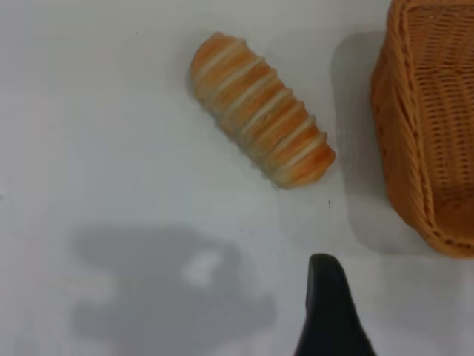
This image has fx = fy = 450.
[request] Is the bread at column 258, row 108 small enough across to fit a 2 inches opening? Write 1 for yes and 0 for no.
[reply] 0
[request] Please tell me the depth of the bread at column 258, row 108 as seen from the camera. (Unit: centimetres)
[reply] 35.4 centimetres.
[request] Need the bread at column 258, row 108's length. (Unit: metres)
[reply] 0.143 metres.
